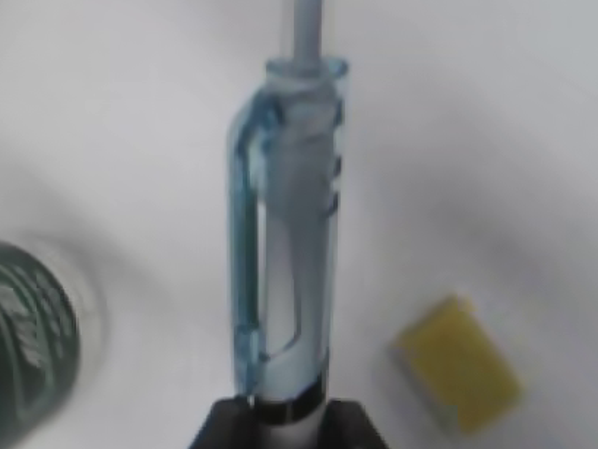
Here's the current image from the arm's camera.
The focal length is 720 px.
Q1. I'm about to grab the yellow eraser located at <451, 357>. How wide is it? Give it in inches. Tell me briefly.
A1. About 1.0in, judging by the image.

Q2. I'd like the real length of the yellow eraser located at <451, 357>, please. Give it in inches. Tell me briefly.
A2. 1.5in.

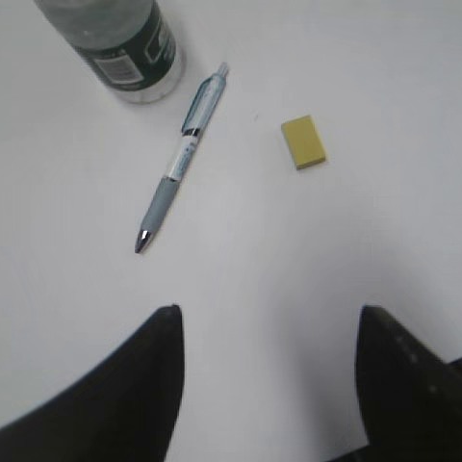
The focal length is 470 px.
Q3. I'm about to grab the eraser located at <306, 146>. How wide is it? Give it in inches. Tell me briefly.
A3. About 0.8in, judging by the image.

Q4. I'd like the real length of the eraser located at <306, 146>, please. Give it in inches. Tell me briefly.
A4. 1.3in.

